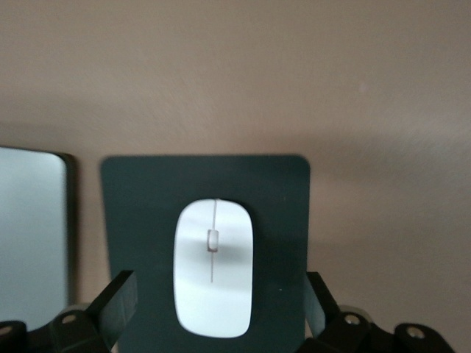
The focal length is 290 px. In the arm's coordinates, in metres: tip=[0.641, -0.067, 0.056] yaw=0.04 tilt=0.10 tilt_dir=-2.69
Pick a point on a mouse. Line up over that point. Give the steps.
Mouse: at (213, 248)
Going straight down, the gripper lands at: (229, 255)
Gap right in the picture: about -0.012 m
Gap up in the picture: about 0.005 m
Picture right, in the arm's axes = (cos(yaw), sin(yaw)) = (cos(0.04), sin(0.04)) = (0.999, 0.040)
Picture up, in the arm's axes = (-sin(yaw), cos(yaw)) = (-0.040, 0.999)
Move = gap right * picture right + gap up * picture up = -0.012 * (0.999, 0.040) + 0.005 * (-0.040, 0.999) = (-0.012, 0.005) m
Target = tip + move = (0.641, -0.067) + (-0.012, 0.005) = (0.629, -0.062) m
Length of the move = sqrt((-0.012)^2 + 0.005^2) = 0.013 m
Lined up before moving (within 0.02 m)? 0.013 < 0.02, so yes
